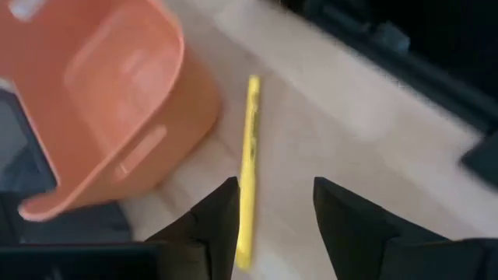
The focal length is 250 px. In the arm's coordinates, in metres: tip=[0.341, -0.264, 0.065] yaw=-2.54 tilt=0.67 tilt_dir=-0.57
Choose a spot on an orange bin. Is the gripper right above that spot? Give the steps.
Orange bin: pixel (102, 101)
Going straight down, the gripper lands at: (296, 194)
Error right in the picture ≈ -0.189 m
Error up in the picture ≈ 0.096 m
Picture right, in the arm's axes = (cos(yaw), sin(yaw)) = (cos(-2.54), sin(-2.54)) = (-0.824, -0.566)
Picture up, in the arm's axes = (-sin(yaw), cos(yaw)) = (0.566, -0.824)
Move = error right × picture right + error up × picture up = -0.189 × (-0.824, -0.566) + 0.096 × (0.566, -0.824) = (0.210, 0.028) m
Goal = tip + move = (0.341, -0.264) + (0.210, 0.028) = (0.551, -0.236) m
Distance to move = √(0.210² + 0.028²) = 0.212 m
Lined up (within 0.02 m)? 0.212 ≥ 0.02, so no
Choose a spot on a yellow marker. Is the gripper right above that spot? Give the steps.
Yellow marker: pixel (249, 155)
Going straight down, the gripper lands at: (296, 194)
Error right in the picture ≈ -0.033 m
Error up in the picture ≈ 0.028 m
Picture right, in the arm's axes = (cos(yaw), sin(yaw)) = (cos(-2.54), sin(-2.54)) = (-0.824, -0.566)
Picture up, in the arm's axes = (-sin(yaw), cos(yaw)) = (0.566, -0.824)
Move = error right × picture right + error up × picture up = -0.033 × (-0.824, -0.566) + 0.028 × (0.566, -0.824) = (0.043, -0.004) m
Goal = tip + move = (0.341, -0.264) + (0.043, -0.004) = (0.384, -0.268) m
Distance to move = √(0.043² + (-0.004)²) = 0.043 m
Lined up (within 0.02 m)? 0.043 ≥ 0.02, so no
